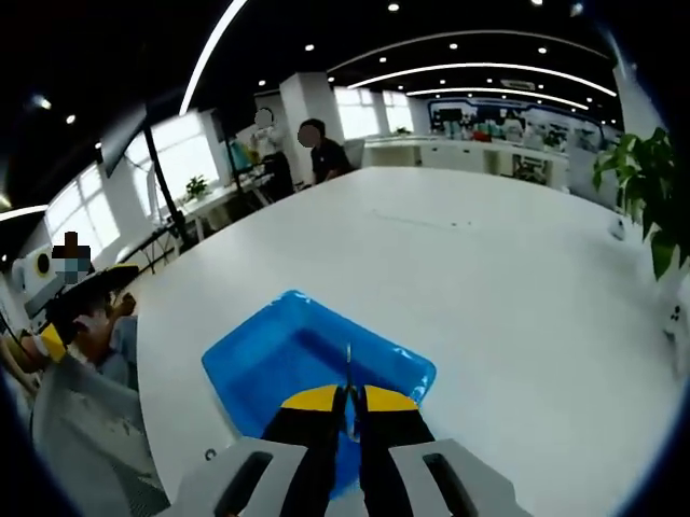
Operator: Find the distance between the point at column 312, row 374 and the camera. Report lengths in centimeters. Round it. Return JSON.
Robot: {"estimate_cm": 20}
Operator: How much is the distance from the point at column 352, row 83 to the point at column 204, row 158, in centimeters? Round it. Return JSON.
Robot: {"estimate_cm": 361}
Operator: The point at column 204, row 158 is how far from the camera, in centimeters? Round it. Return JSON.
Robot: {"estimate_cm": 304}
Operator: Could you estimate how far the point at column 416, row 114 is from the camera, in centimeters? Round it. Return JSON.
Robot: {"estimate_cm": 522}
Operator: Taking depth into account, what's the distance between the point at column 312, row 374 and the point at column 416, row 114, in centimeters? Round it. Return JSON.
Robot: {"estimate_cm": 725}
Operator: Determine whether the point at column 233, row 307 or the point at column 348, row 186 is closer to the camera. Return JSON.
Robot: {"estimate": "point at column 233, row 307"}
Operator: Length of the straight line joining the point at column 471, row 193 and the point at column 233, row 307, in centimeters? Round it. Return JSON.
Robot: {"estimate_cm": 64}
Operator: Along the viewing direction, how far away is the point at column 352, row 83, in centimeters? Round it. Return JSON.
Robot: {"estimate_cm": 384}
